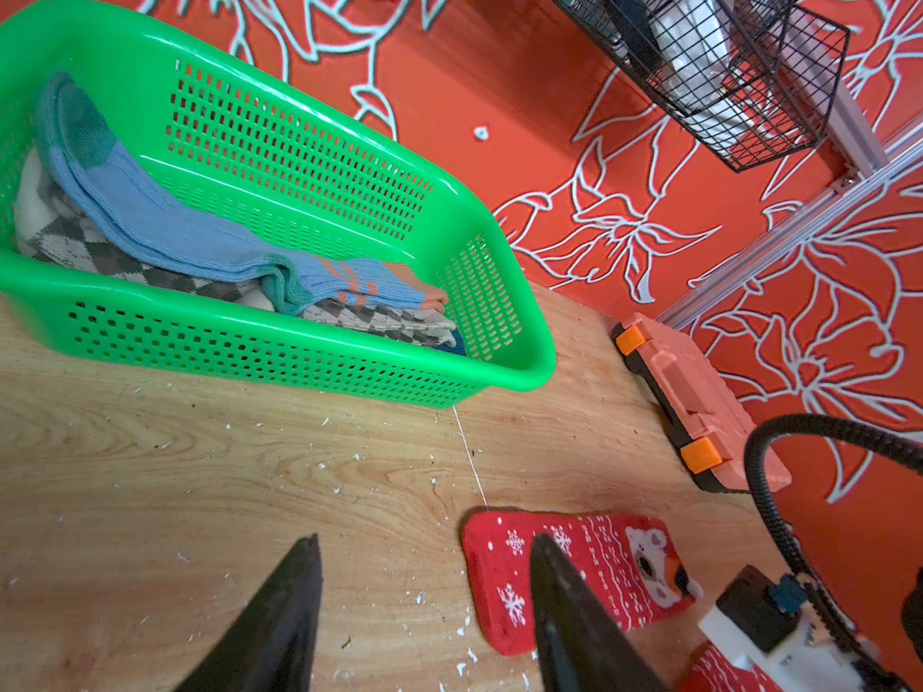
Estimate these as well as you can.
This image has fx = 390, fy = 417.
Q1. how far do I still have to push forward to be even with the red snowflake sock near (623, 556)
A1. 6.5 in

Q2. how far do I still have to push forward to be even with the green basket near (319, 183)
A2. 13.6 in

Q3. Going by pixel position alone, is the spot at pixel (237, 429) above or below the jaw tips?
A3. Above

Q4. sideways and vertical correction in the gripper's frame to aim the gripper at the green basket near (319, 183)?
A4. Left 4.0 in, then up 1.6 in

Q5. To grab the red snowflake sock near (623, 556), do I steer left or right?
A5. Right

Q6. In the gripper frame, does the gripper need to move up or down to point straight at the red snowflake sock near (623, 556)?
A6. Down

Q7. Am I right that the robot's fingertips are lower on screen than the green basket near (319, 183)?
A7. Yes

